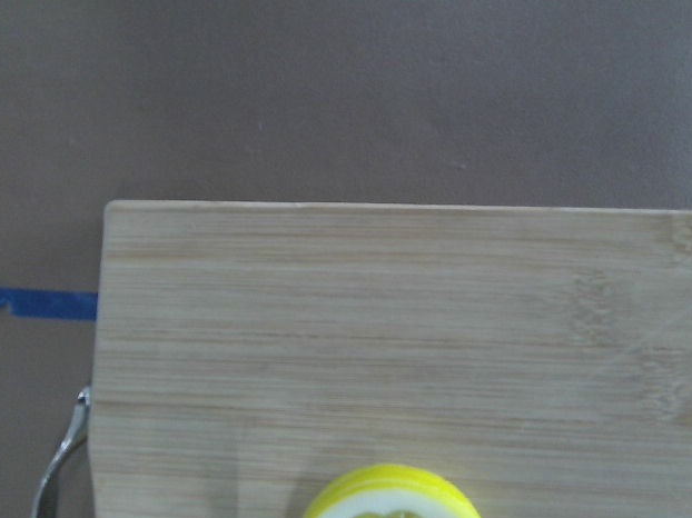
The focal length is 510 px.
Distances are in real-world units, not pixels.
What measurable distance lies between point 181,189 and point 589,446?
0.536 ft

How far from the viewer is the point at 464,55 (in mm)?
185

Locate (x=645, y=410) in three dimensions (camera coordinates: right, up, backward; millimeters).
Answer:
(95, -48, -163)

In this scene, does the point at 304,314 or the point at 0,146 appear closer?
the point at 304,314

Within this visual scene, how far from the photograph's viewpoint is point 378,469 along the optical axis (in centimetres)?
16.1

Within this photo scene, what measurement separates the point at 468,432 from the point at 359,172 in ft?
0.313

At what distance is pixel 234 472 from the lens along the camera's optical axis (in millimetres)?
168

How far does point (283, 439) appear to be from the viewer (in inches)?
6.60

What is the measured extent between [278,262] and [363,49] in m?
0.084

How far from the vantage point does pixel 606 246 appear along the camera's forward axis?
0.166 meters

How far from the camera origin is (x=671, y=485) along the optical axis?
16.1cm

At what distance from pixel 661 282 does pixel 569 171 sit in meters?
0.047

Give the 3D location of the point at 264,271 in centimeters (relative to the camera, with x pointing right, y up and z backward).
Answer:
(-2.7, -0.4, -17.1)

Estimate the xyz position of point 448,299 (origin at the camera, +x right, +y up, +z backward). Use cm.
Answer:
(3.4, -1.3, -16.8)

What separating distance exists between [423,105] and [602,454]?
131 mm

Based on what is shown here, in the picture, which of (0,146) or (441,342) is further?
(0,146)

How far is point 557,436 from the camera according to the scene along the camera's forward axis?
164mm

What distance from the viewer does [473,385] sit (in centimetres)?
16.6

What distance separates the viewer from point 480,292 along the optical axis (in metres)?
0.167

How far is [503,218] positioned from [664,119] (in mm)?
71
